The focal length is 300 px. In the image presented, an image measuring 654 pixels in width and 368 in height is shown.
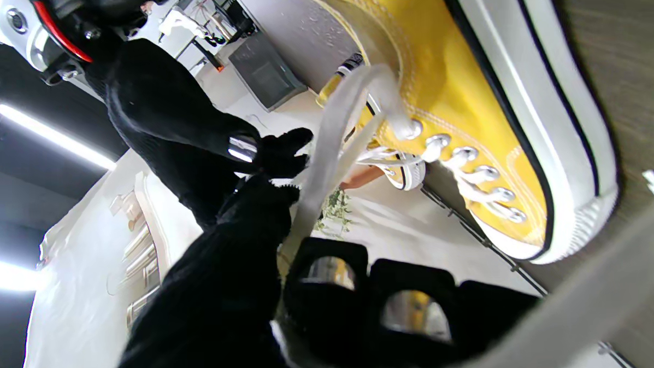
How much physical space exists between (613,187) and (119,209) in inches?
39.49

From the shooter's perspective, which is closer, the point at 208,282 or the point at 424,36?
the point at 208,282

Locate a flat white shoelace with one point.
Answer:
(332,151)

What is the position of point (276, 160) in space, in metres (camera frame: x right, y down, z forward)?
(-0.031, -0.014, 0.181)

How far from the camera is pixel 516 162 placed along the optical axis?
0.448 ft

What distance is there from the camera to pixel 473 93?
120 mm

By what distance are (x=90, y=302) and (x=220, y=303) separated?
2.906 feet

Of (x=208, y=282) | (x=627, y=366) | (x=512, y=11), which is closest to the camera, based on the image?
(x=208, y=282)

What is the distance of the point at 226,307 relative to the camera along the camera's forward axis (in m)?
0.06

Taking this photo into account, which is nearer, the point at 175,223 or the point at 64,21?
the point at 64,21

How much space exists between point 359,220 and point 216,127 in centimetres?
39.9

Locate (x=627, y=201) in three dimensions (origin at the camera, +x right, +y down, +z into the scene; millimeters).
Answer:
(148, 9, 151)

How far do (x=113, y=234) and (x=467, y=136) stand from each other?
3.032ft

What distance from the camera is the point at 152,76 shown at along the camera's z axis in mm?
156

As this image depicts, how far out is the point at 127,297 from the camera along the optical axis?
636mm

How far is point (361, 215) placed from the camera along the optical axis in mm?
530

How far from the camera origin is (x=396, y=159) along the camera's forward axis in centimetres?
37.3

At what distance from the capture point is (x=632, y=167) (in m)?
0.13
